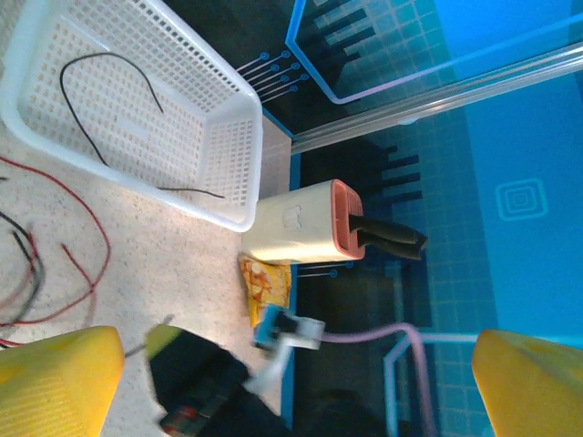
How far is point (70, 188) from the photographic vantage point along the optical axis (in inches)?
16.98

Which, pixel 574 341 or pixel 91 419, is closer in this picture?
pixel 91 419

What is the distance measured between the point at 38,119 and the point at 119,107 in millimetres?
114

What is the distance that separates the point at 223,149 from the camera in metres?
0.618

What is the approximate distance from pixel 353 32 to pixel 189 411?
0.653m

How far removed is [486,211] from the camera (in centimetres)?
66.9

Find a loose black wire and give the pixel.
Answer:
[75, 116]

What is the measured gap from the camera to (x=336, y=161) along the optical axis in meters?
0.901

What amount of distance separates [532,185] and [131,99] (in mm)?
694

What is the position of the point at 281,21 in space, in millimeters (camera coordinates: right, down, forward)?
(-19, -353, 632)

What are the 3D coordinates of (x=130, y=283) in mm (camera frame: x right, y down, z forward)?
(-218, 89, 479)

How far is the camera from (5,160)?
376 millimetres

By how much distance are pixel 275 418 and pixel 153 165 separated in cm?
40.6

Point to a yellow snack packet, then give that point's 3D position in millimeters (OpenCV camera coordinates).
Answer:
(266, 287), at (-47, 129, 664)

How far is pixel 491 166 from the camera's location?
0.689m

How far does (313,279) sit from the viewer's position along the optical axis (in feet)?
2.719

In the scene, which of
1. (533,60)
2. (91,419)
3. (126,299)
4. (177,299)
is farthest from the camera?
(533,60)

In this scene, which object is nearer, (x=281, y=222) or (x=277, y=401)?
(x=281, y=222)

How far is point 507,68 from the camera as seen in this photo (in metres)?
0.697
